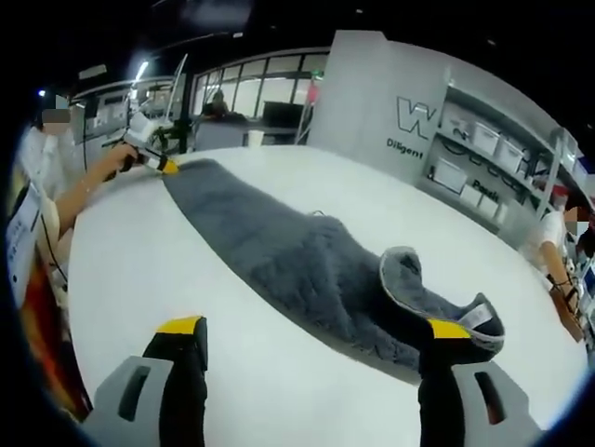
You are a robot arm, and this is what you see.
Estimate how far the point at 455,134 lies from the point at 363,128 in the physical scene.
129.6 cm
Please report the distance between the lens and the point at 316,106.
245.3 cm
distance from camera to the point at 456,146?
178.8 cm
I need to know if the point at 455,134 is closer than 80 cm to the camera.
nope
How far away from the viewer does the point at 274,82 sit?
333.8 cm
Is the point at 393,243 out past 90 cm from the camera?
nope
